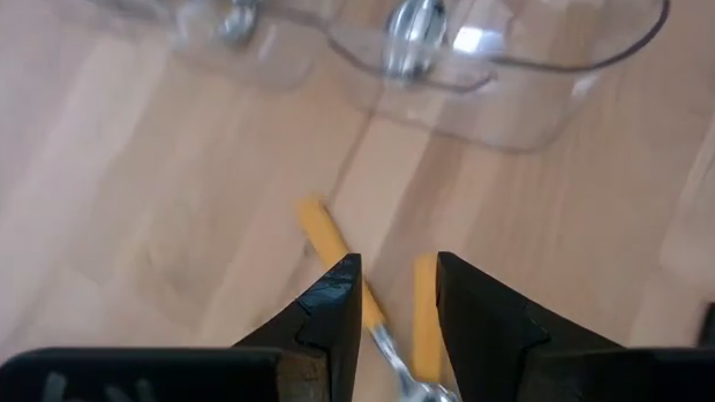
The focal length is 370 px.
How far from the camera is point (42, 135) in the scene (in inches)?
13.88

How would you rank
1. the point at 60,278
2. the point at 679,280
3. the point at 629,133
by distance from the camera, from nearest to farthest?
1. the point at 679,280
2. the point at 629,133
3. the point at 60,278

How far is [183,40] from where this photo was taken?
0.329m

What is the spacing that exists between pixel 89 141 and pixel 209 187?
0.142m

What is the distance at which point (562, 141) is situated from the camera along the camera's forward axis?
22.6cm

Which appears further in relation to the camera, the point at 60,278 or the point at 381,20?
the point at 60,278

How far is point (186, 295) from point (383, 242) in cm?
15.1

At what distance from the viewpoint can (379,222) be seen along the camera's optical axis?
0.245 m

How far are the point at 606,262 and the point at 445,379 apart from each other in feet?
0.366

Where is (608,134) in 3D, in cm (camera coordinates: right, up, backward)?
(14.9, 4.0, -22.0)

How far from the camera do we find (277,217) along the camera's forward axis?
26.6 centimetres

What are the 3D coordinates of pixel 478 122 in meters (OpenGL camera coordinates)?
(0.078, 0.051, -0.243)

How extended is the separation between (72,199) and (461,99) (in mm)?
335

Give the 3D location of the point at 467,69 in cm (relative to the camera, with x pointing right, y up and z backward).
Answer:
(7.5, 8.9, -25.3)

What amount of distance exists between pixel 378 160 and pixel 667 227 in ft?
0.554

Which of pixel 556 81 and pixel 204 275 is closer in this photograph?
pixel 556 81

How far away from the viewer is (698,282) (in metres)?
0.192

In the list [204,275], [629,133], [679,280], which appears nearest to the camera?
[679,280]

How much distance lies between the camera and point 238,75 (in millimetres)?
305

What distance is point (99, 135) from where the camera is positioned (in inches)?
13.07

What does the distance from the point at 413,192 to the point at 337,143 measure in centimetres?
6.6

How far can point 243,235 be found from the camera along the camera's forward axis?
270 mm

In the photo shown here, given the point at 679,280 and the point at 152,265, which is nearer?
the point at 679,280
